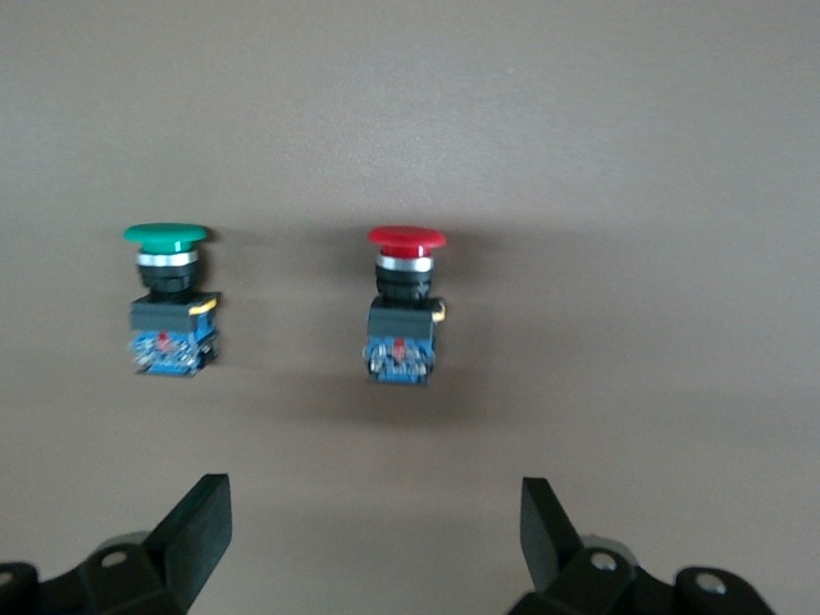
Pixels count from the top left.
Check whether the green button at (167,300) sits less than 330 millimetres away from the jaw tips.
yes
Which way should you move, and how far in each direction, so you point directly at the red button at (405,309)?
Move the gripper 8 millimetres right and 49 millimetres up.
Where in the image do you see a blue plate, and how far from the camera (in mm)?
I can't answer that: there isn't a blue plate in the photo.
